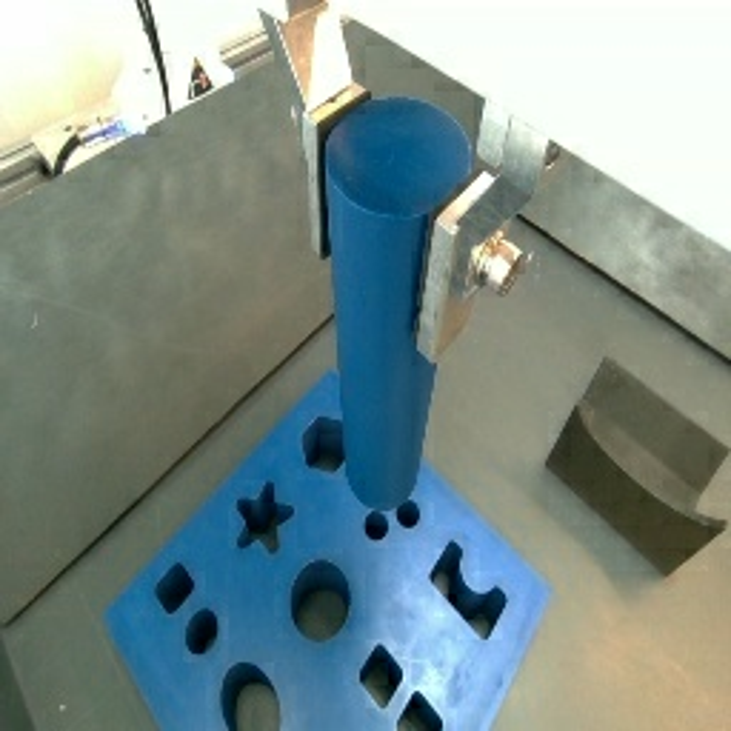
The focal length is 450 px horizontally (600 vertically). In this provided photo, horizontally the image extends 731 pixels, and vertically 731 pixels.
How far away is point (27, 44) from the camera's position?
1.935 feet

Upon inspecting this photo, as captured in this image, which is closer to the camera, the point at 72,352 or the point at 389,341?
the point at 389,341

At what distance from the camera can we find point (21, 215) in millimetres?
347

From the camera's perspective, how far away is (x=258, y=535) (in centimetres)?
37.5

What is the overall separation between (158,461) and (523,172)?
38.4cm

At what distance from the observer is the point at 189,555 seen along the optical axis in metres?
0.328

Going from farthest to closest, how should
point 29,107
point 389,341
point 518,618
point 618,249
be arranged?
point 29,107, point 618,249, point 518,618, point 389,341

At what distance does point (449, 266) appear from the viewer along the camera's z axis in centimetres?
11.4

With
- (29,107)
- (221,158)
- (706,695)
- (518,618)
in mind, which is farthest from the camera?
(29,107)

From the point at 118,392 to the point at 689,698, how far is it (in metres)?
0.490

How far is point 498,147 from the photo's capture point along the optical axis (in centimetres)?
11.0

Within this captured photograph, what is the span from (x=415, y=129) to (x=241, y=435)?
1.141 ft

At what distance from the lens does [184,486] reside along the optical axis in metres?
0.407

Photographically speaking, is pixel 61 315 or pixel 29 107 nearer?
pixel 61 315

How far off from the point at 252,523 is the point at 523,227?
0.459 m

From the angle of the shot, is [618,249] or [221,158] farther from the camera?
[618,249]

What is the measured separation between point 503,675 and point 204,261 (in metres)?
0.361

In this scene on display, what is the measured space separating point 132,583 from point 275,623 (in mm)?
106

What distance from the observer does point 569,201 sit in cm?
56.9

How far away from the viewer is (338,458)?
1.362ft

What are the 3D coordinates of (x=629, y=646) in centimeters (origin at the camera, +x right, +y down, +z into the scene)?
(21.6, 16.5, 35.0)

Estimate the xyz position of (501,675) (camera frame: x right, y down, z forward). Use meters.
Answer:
(0.096, 0.152, 0.294)

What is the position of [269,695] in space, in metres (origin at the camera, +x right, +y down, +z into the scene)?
(-0.064, 0.179, 0.324)
